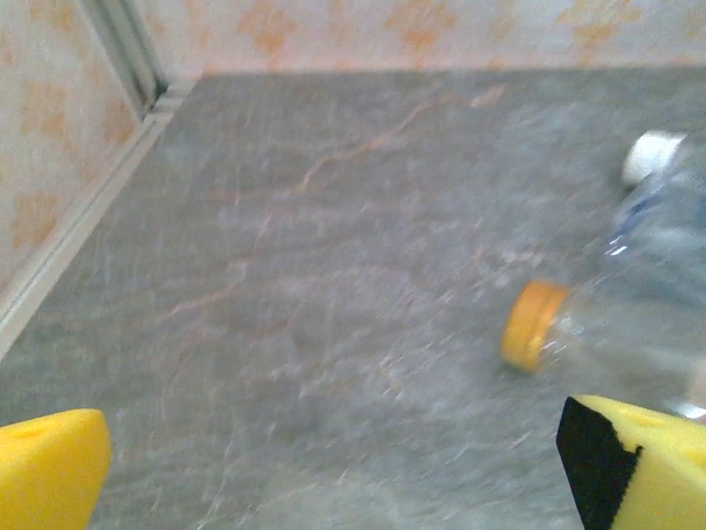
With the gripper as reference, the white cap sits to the right.
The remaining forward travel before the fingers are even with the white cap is 19.4 centimetres.
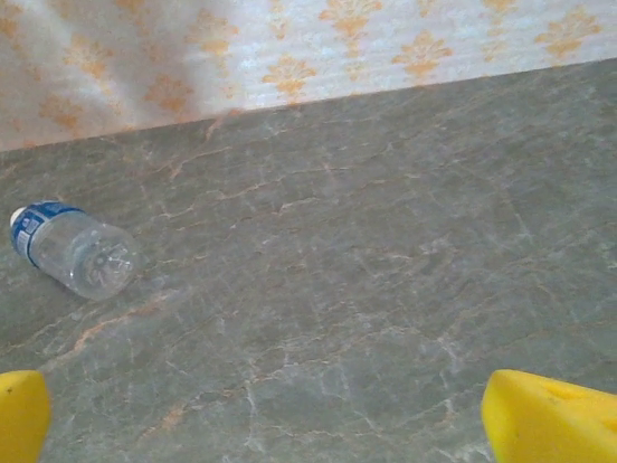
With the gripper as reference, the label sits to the left.
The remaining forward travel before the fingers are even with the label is 28.9 centimetres.
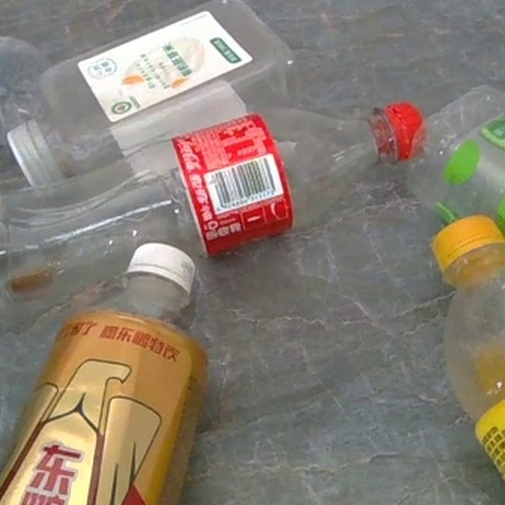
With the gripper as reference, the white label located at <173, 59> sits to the left.
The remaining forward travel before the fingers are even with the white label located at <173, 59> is 27.8 centimetres.
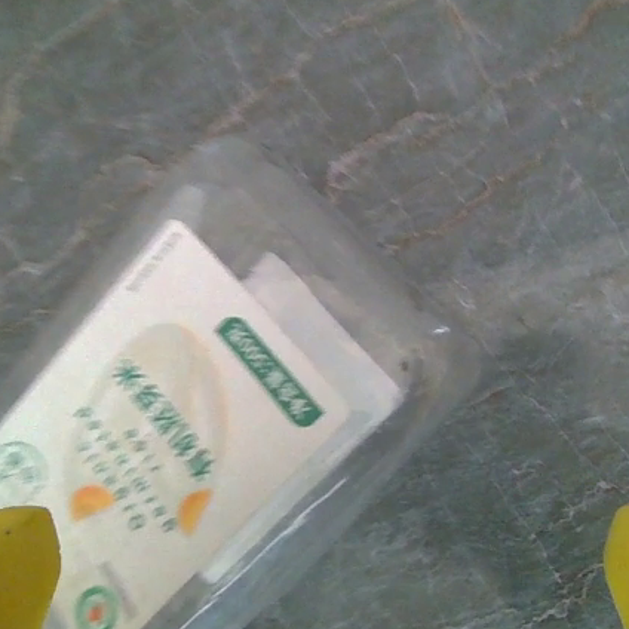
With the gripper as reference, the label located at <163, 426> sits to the left.
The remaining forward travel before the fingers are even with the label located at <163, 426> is 3.7 centimetres.
